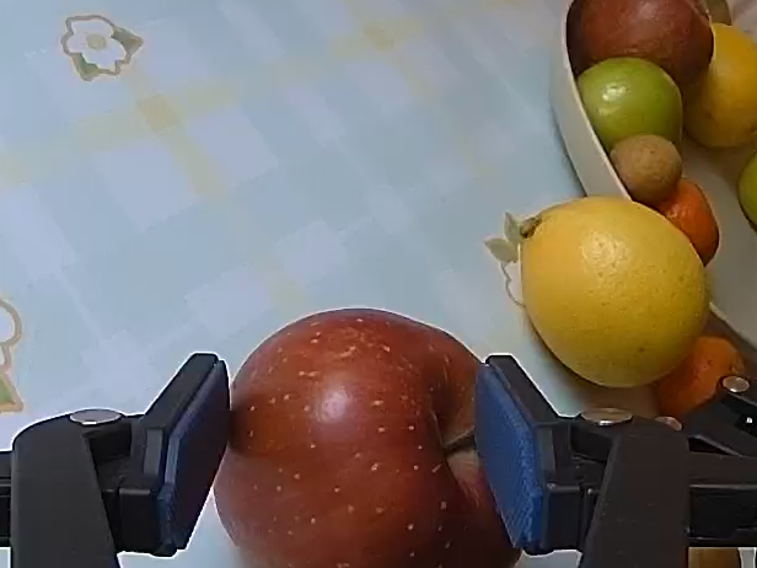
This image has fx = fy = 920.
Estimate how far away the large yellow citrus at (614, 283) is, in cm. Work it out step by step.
Actual span ~ 5.6 cm
Edge pixels: (614, 198), (614, 386)
Apparent span = 386 - 198 = 188 px
Distance from the camera = focal length * actual span / apparent span = 920 * 5.6 / 188 = 27.4 cm
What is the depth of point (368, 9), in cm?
33.4
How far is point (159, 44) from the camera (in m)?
0.259
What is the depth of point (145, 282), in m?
0.212
